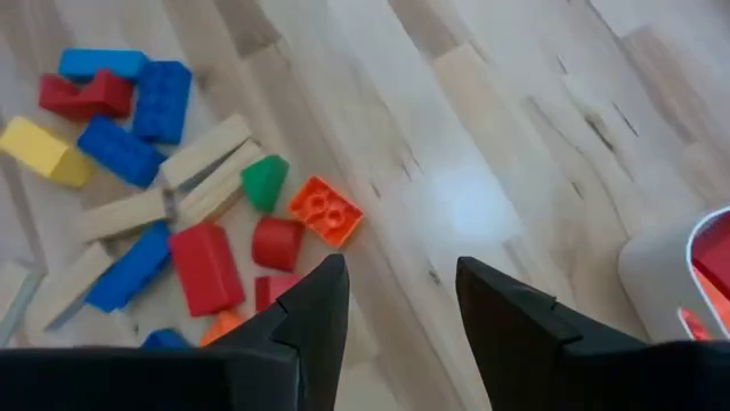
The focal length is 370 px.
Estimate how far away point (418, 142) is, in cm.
28.2
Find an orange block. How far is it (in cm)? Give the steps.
Location: (325, 211)
Edge pixels: (299, 191), (352, 232)
Span in pixels = sqrt((352 - 299)^2 + (232 - 191)^2) = 67 px
Physical span ≈ 4.9 cm
Distance = focal length * physical span / span in pixels = 370 * 4.9 / 67 = 27.1 cm
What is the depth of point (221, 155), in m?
0.286
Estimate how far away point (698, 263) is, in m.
0.213
